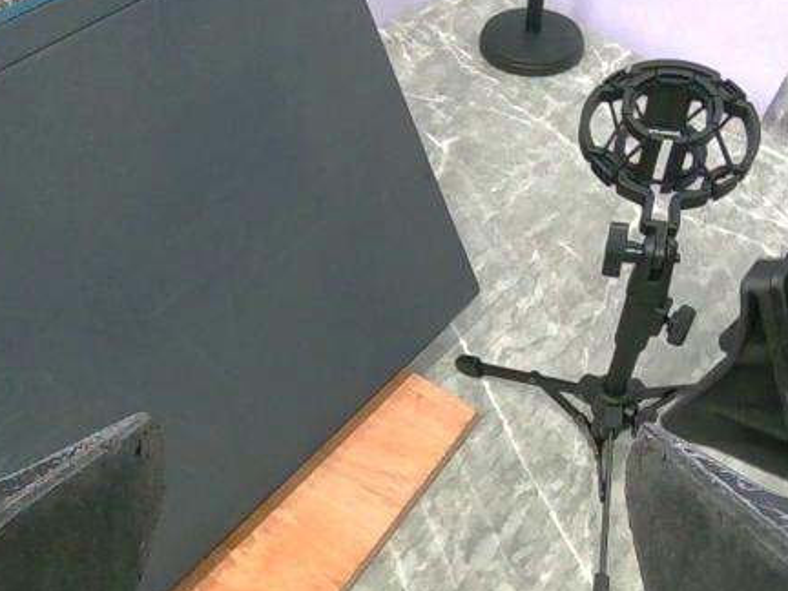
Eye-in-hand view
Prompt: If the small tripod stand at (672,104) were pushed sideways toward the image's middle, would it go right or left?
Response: Left

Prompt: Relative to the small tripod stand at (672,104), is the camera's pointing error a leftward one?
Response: Yes

